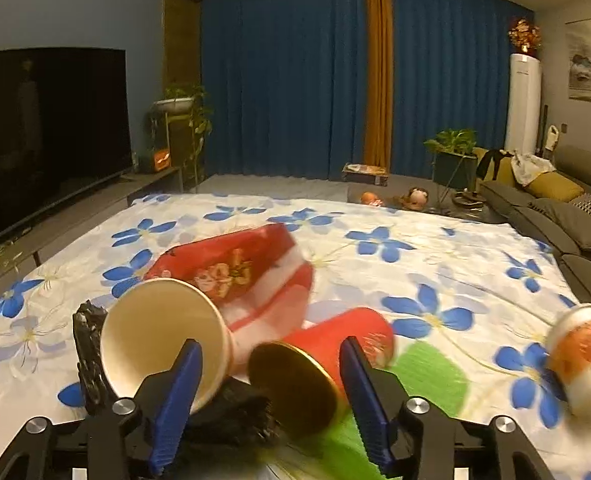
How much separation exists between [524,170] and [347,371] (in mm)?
2781

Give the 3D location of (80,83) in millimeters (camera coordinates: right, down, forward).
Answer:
(-1126, -893, 1246)

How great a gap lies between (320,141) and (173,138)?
5.043 feet

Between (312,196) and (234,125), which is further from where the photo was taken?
(234,125)

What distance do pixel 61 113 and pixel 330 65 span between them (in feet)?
8.140

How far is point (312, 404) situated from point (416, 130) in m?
3.272

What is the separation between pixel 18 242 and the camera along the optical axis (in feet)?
3.180

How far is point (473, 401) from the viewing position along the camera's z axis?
191 mm

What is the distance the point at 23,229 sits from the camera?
3.481ft

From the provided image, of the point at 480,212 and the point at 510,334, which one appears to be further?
the point at 480,212

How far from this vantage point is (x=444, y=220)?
54.3 centimetres

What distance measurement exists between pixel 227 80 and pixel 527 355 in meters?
3.424

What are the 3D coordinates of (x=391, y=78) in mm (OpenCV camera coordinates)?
(981, -1630, 2756)

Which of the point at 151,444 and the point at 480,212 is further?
the point at 480,212

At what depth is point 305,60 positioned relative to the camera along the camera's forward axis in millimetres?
2804

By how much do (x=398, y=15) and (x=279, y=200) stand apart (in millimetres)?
3113

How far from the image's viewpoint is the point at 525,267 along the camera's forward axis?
1.281 feet

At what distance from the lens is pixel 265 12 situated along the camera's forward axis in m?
2.629

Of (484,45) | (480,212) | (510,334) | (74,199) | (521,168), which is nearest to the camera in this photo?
(510,334)

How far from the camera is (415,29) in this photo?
2.481 m

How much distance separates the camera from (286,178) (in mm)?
3332

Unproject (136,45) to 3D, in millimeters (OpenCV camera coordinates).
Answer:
(-1140, -1514, 1809)

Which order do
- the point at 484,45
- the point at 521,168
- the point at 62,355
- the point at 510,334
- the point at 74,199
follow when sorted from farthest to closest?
the point at 484,45 > the point at 521,168 > the point at 74,199 > the point at 510,334 > the point at 62,355
